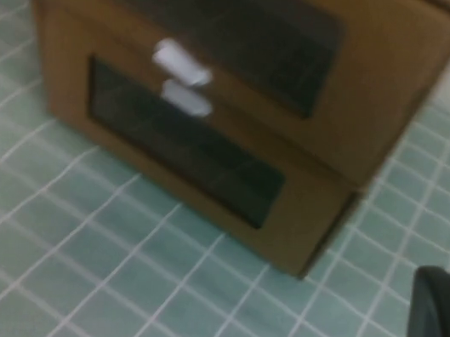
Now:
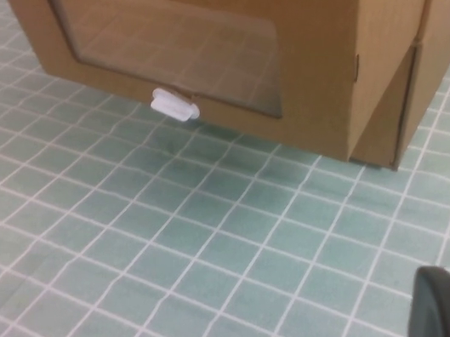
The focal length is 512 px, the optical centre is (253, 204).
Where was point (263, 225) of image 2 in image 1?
[126, 328]
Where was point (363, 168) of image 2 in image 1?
[266, 269]
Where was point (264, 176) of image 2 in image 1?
[151, 249]
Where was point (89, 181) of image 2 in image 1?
out of view
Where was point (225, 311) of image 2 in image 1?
out of view
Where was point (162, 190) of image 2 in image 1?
[13, 237]
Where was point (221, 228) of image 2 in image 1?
[73, 320]
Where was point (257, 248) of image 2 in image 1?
out of view
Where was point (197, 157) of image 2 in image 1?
[76, 196]
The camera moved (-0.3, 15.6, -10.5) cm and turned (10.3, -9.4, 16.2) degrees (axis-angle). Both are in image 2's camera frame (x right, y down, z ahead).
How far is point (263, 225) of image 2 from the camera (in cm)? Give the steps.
In image 1: (126, 328)
Lens distortion: small
With the camera's turn undone = (126, 328) rotated by (-10.3, 9.4, -16.2) degrees = (260, 447)
Parallax in y = 447 - 225 = 222 px
Pixels from centre = 447 - 204 = 243 px
Depth = (focal length * move down - pixels from centre * move ahead) / parallax = (512 * 15.6 - 243 * (-10.5)) / 222 = (7987.2 - (-2551.5)) / 222 = 10538.7 / 222 = 47.5 cm
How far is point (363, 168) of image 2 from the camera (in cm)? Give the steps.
In image 1: (266, 269)
Lens distortion: small
With the camera's turn undone = (266, 269) rotated by (-10.3, 9.4, -16.2) degrees = (385, 348)
Parallax in y = 348 - 168 = 180 px
Pixels from centre = 348 - 204 = 144 px
Depth = (focal length * move down - pixels from centre * move ahead) / parallax = (512 * 15.6 - 144 * (-10.5)) / 180 = (7987.2 - (-1512)) / 180 = 9499.2 / 180 = 52.8 cm
